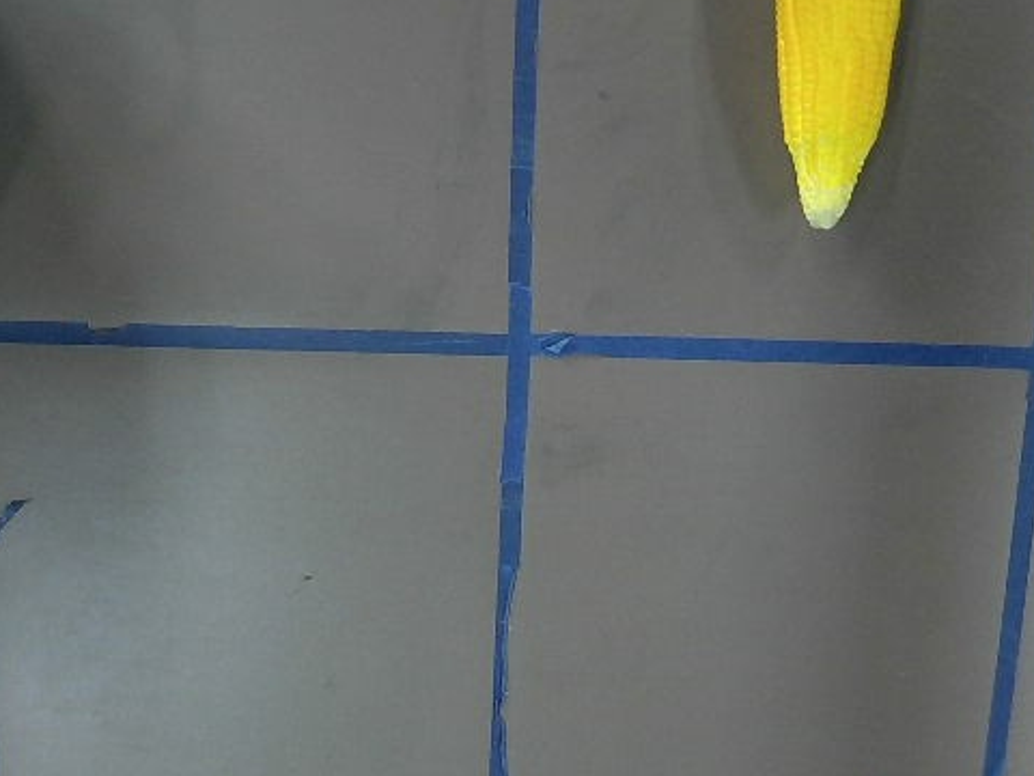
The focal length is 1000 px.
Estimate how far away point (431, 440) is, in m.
0.45
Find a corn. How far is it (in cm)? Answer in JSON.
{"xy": [843, 39], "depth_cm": 38.7}
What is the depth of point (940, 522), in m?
0.46
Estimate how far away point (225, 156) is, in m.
0.43
